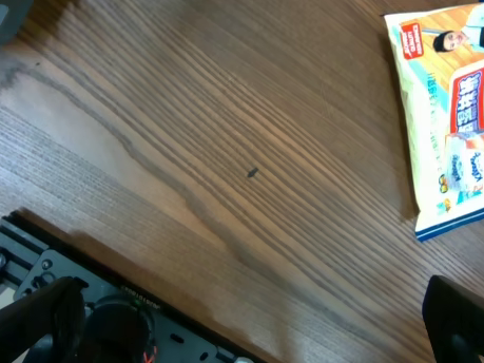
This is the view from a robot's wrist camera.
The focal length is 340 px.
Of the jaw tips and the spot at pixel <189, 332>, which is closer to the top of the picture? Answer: the jaw tips
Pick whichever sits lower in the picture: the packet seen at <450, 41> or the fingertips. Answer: the fingertips
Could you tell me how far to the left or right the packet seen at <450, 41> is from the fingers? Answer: 16.7 cm to the right
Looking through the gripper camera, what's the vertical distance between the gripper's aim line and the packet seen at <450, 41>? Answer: 4.6 cm up
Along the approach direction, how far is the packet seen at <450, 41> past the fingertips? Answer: 23.7 cm
